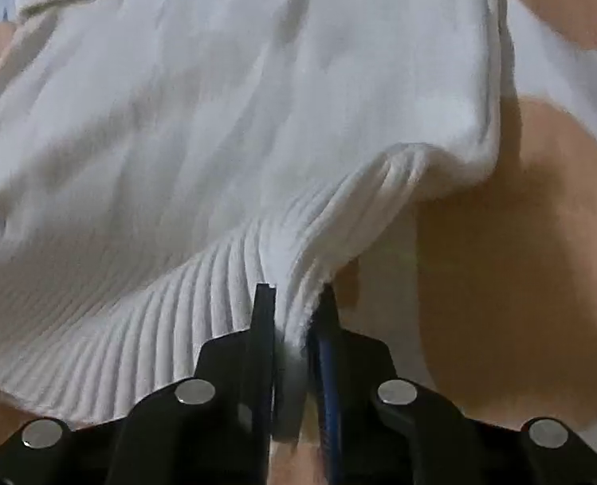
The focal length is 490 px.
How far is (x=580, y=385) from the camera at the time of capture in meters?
0.12

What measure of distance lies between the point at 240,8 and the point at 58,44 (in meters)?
0.16

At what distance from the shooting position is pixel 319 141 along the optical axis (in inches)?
7.48

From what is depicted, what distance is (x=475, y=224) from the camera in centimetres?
15.7

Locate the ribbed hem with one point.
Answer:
[207, 304]

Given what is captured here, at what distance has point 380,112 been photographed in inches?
7.33

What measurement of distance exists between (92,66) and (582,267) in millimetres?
289

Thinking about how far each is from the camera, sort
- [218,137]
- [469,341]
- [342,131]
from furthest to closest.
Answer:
[218,137]
[342,131]
[469,341]

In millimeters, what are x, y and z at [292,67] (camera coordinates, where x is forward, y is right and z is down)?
(213, -3, -79)

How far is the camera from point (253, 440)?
0.248 feet

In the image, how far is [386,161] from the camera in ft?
0.45

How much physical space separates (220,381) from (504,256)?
10.3cm

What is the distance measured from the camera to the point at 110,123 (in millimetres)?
240

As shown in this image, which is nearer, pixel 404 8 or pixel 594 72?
pixel 594 72

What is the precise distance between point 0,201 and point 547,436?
281 millimetres

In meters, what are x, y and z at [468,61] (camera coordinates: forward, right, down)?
(0.182, 0.070, -0.072)

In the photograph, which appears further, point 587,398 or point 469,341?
point 469,341

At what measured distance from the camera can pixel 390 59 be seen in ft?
0.64
